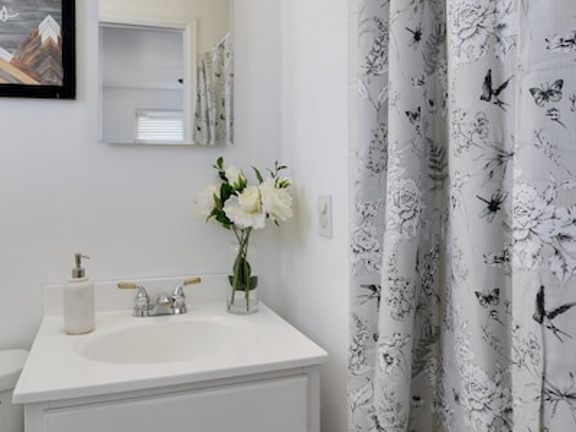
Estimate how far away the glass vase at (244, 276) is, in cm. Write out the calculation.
Opposite edges: (243, 228), (242, 314)
Physical size ≈ 25.6 cm
Apparent size = √((243 - 242)² + (314 - 228)²) = 86 px
Focal length ≈ 440 px
Depth = focal length × physical size / apparent size = 440 × 25.6 / 86 = 131.0 cm
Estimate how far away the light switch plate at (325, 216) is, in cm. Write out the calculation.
Opposite edges: (324, 194), (325, 237)
Physical size ≈ 11.8 cm
Apparent size = √((325 - 324)² + (237 - 194)²) = 43 px
Depth = focal length × physical size / apparent size = 440 × 11.8 / 43 = 120.7 cm
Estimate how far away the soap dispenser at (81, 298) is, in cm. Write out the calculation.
Opposite edges: (78, 252), (78, 335)
Physical size ≈ 21.6 cm
Apparent size = 335 - 252 = 83 px
Depth = focal length × physical size / apparent size = 440 × 21.6 / 83 = 114.5 cm
